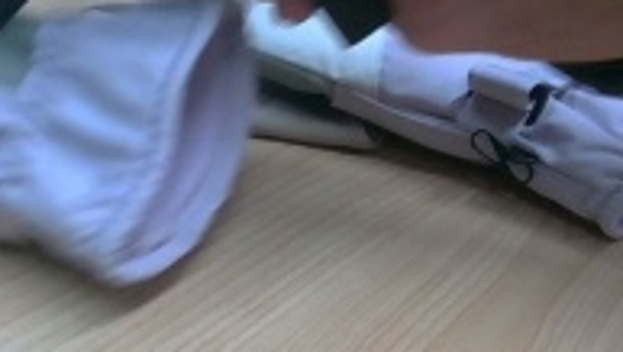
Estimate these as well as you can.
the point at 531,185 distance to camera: 28.4 cm
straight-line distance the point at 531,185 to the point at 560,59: 7.4 cm
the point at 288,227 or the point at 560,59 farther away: the point at 288,227
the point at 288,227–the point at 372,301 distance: 5.2 cm
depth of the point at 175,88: 21.7 cm
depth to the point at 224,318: 21.1 cm
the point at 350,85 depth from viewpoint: 31.8 cm
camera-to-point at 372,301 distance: 22.5 cm
